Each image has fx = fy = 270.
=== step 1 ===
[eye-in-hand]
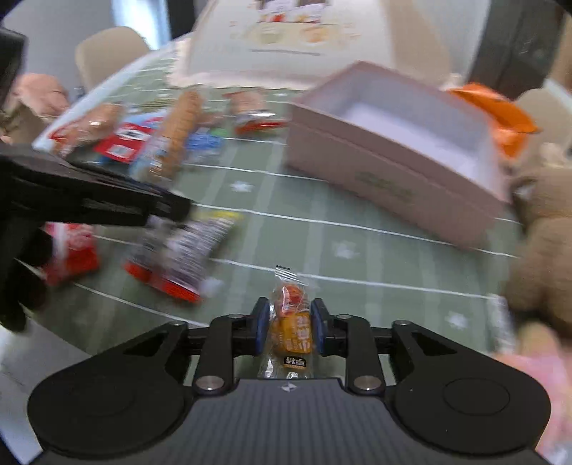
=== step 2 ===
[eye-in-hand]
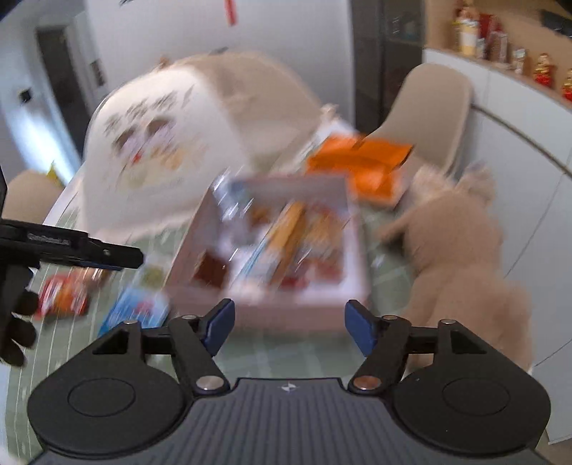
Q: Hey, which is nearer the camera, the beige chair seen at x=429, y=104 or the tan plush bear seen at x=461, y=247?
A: the tan plush bear
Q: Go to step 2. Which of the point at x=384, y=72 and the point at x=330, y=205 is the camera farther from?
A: the point at x=384, y=72
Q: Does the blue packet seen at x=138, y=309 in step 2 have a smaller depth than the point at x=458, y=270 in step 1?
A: no
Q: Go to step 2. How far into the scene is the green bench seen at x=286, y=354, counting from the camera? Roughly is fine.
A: 0.25 meters
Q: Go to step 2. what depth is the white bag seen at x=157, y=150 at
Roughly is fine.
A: 0.40 meters
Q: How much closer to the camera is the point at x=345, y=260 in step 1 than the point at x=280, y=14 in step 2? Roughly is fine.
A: 1.16 meters
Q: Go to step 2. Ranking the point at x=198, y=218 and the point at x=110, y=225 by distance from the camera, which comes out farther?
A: the point at x=110, y=225
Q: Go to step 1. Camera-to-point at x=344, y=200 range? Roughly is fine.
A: 0.23 meters
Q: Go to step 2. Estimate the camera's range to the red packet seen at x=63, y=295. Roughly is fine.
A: 0.31 meters
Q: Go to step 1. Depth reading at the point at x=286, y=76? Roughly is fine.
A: 0.36 meters
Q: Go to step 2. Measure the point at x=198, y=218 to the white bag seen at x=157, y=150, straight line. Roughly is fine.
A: 0.18 meters
